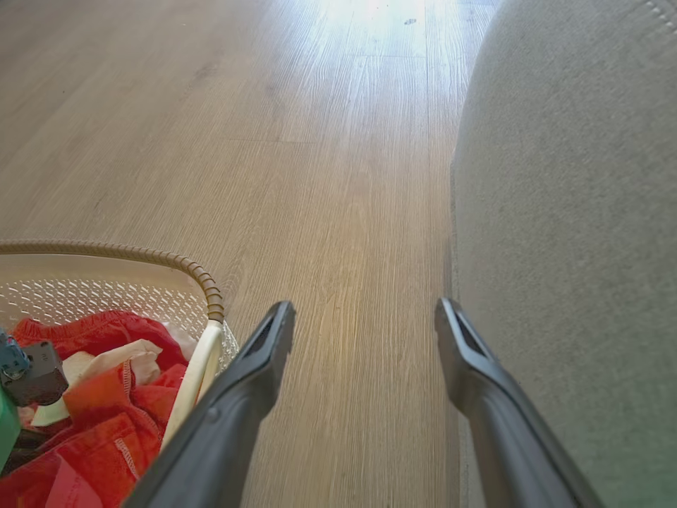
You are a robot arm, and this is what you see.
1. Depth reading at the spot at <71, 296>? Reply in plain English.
Around 31.8 cm.
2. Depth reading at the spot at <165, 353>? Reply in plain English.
Around 35.4 cm.
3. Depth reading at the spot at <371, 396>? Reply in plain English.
Around 36.2 cm.
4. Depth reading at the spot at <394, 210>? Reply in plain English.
Around 49.8 cm.
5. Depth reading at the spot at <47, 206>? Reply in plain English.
Around 56.5 cm.
